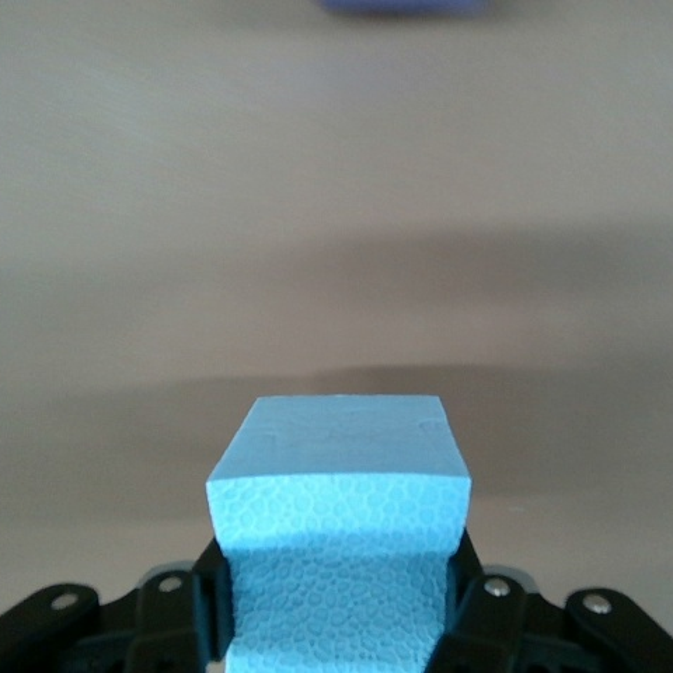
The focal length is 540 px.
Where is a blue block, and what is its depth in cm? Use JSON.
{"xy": [341, 491], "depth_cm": 12.5}
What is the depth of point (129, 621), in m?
0.105
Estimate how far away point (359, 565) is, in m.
0.129
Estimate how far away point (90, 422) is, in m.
0.236
